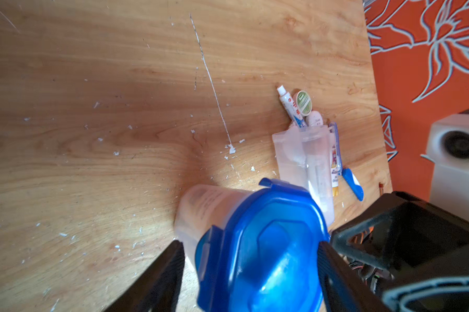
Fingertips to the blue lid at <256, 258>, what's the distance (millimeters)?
6 millimeters
